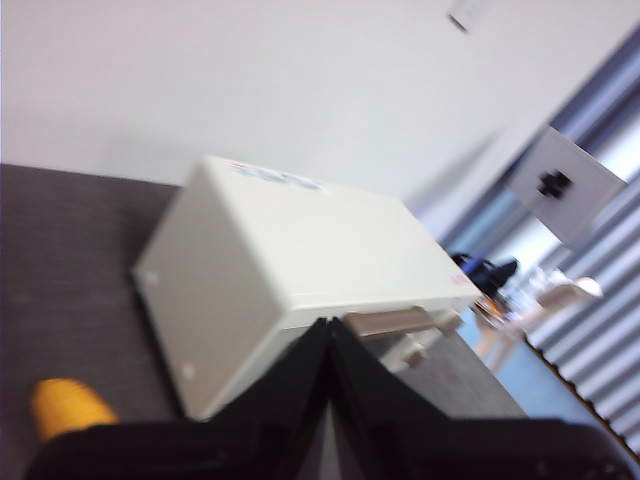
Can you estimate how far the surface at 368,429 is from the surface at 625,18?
1.447 m.
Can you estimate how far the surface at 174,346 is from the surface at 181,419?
0.076 m.
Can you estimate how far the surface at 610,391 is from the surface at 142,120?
3.056 m.
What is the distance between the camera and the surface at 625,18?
1.154 m.
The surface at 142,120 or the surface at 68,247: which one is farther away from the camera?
The surface at 142,120.
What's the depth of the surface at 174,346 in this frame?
0.451 m.
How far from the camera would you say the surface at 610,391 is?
2.730 m.
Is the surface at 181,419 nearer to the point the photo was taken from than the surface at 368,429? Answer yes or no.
No.
